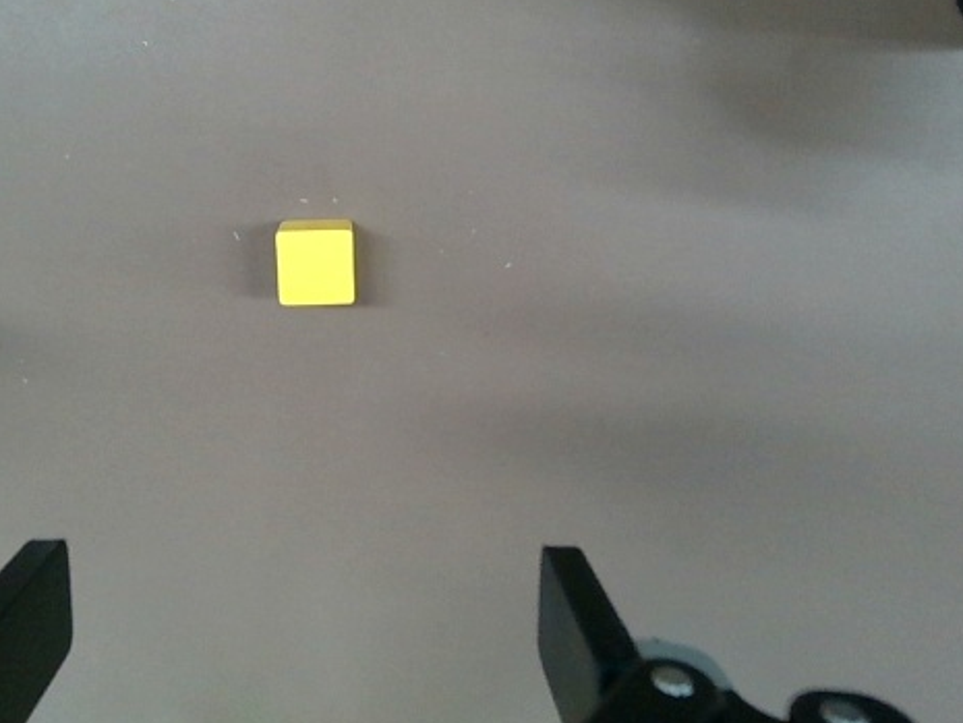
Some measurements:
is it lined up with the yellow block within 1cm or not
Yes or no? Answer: no
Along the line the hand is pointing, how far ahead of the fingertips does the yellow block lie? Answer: 36.0cm
